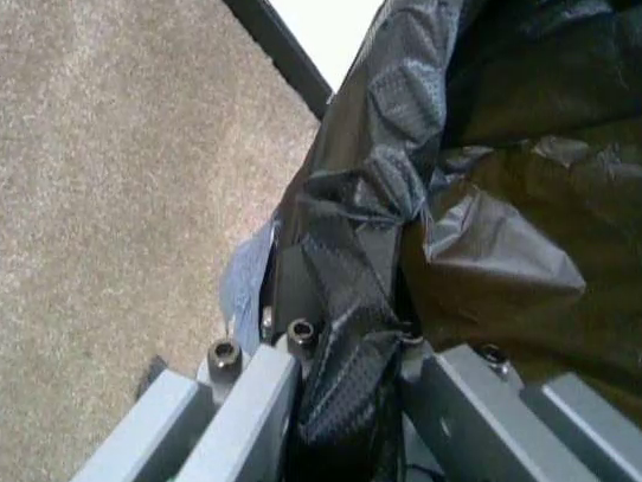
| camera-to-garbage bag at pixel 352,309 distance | 93 millimetres |
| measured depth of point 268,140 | 543 millimetres |
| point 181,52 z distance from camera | 432 millimetres |
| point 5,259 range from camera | 307 millimetres |
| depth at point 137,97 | 396 millimetres |
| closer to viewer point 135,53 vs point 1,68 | point 1,68 |
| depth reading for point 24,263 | 318 millimetres |
